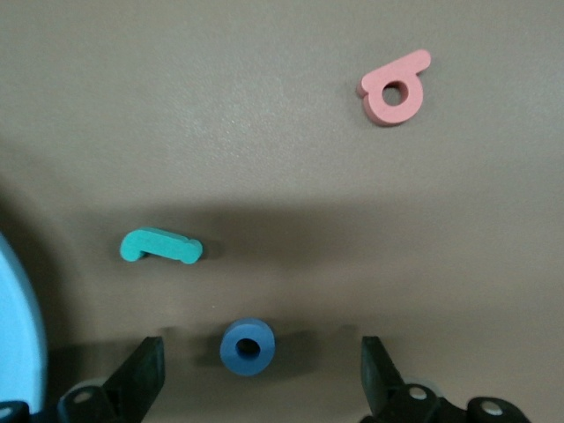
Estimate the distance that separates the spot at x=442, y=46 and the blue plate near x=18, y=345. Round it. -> Close to 0.22 m.
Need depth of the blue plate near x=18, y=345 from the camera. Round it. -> The depth is 0.13 m.
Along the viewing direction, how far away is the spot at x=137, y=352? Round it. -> 0.13 m.
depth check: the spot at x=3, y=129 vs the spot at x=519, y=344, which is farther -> The spot at x=519, y=344 is more distant.
